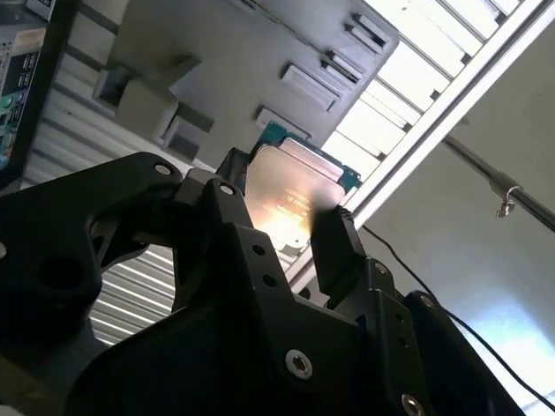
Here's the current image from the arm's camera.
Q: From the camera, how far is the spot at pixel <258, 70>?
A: 32.5 cm
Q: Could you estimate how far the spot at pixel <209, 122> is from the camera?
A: 34.8 cm
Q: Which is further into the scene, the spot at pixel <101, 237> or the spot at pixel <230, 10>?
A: The spot at pixel <230, 10>
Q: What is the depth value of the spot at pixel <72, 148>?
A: 36.8 cm
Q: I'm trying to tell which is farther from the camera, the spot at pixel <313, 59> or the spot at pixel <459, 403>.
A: The spot at pixel <313, 59>
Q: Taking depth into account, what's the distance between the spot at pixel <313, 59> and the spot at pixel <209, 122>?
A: 11.7 cm
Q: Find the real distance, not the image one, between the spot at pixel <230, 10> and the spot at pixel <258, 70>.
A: 5.5 cm
